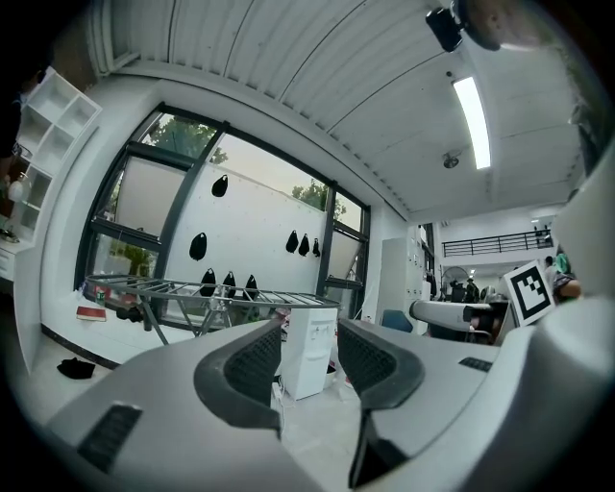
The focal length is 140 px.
The segment joining the rack @ 192,288 and the white cabinet @ 307,351 has a length of 1.13 m.
Point 333,190 lies at a distance from point 321,178 of about 0.26 m.
In the depth comparison of the rack @ 192,288 and point 439,201, the closer one is the rack @ 192,288.
Comparing the white cabinet @ 307,351 and point 345,197, the smaller distance from the camera belongs to the white cabinet @ 307,351.
Point 333,190 lies at roughly 2.05 m from the camera.
The picture puts point 353,171 at a depth of 1.91 m.
The depth at point 321,178 is 2.02 m.
